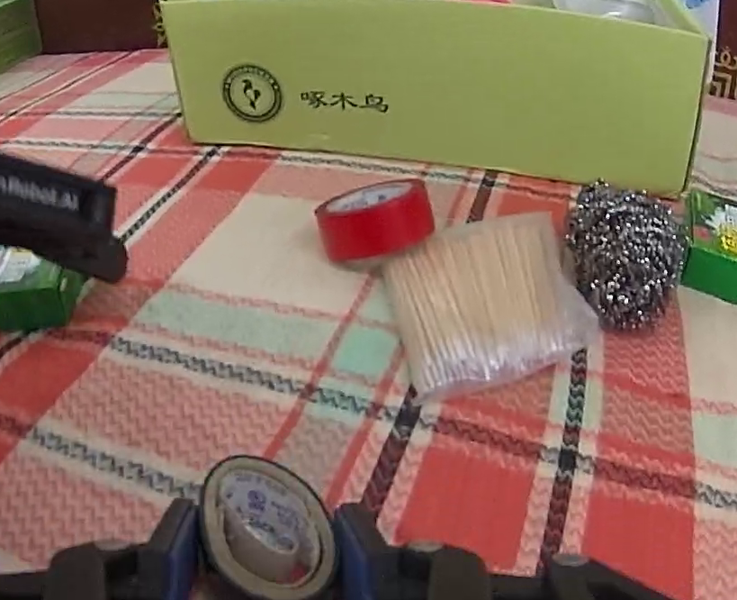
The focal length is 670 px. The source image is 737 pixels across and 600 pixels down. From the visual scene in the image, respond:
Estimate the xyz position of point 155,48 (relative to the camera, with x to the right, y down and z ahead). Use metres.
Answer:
(-0.188, -0.236, 0.564)

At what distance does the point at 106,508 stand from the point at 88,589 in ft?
0.338

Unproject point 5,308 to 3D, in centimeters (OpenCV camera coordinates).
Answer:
(-13.9, 0.1, 23.1)

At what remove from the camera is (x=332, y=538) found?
12.6 centimetres

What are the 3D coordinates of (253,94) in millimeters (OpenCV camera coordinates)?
(-58, -109, 339)

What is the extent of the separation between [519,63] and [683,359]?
153 millimetres

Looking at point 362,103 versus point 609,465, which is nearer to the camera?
point 609,465

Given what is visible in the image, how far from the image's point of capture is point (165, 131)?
38.7 cm

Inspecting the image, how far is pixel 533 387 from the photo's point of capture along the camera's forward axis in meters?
0.211

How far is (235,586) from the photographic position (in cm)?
11.3

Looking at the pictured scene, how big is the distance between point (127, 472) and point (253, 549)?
0.076 metres

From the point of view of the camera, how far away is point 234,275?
264 mm

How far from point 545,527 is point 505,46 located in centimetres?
21.5

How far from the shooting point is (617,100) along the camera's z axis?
0.951ft

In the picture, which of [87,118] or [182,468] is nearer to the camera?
[182,468]

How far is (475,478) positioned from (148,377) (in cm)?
11.2

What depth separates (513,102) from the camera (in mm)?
307

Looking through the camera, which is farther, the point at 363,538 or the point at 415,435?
the point at 415,435

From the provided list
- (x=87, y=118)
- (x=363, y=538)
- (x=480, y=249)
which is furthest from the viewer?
(x=87, y=118)

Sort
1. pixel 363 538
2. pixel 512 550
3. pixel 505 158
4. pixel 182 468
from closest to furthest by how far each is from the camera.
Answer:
pixel 363 538 < pixel 512 550 < pixel 182 468 < pixel 505 158

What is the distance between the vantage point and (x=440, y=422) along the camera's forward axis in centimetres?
19.9

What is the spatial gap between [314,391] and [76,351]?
90 mm

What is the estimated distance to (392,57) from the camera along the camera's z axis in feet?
1.009
